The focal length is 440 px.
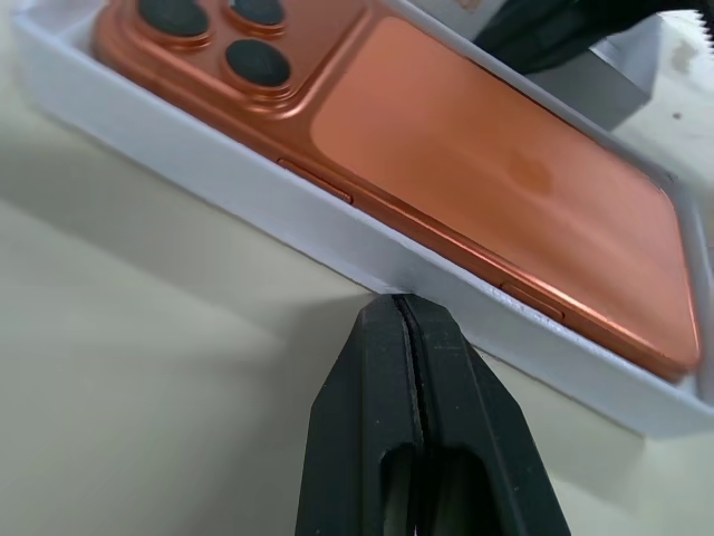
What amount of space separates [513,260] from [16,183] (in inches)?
4.14

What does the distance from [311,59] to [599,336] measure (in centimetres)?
9.1

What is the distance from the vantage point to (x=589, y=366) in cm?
9.7

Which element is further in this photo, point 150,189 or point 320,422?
point 150,189

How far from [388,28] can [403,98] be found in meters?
0.029

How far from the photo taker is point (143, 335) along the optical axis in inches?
3.32

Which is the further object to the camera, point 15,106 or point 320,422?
point 15,106

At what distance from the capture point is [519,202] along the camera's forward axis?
0.106 meters

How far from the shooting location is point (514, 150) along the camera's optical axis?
11.8 cm

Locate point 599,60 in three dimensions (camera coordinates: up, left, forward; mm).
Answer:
(77, -89, 159)

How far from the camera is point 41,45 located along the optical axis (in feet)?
0.257

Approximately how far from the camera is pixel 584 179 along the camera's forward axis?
0.409 feet

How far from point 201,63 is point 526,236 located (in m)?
0.078

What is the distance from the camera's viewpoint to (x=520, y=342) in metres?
0.099

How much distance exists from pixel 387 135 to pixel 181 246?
0.052 metres

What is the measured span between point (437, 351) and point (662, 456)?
3.80 inches

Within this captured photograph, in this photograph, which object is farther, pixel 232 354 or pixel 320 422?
pixel 232 354

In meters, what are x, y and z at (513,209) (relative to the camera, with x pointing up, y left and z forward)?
(0.014, -0.037, 0.103)

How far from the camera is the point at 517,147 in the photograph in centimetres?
11.9

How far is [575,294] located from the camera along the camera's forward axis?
9.6 cm

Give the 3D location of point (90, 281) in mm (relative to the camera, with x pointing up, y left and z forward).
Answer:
(-3, 53, 85)
